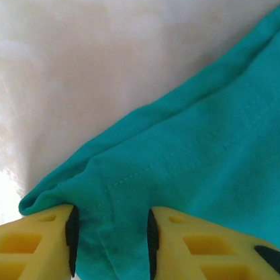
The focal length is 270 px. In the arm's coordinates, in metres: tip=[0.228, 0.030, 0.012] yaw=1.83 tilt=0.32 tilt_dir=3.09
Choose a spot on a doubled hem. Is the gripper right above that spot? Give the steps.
Doubled hem: at (122, 183)
Going straight down, the gripper lands at: (113, 218)
Error right in the picture: about 0.002 m
Error up in the picture: about 0.015 m
Picture right, in the arm's axes = (cos(yaw), sin(yaw)) = (cos(1.83), sin(1.83)) = (-0.256, 0.967)
Picture up, in the arm's axes = (-sin(yaw), cos(yaw)) = (-0.967, -0.256)
Move = error right * picture right + error up * picture up = 0.002 * (-0.256, 0.967) + 0.015 * (-0.967, -0.256) = (-0.015, -0.002) m
Goal = tip + move = (0.228, 0.030) + (-0.015, -0.002) = (0.213, 0.028) m
Distance to move = sqrt((-0.015)^2 + (-0.002)^2) = 0.015 m
Lined up (within 0.02 m)? 0.015 < 0.02, so yes
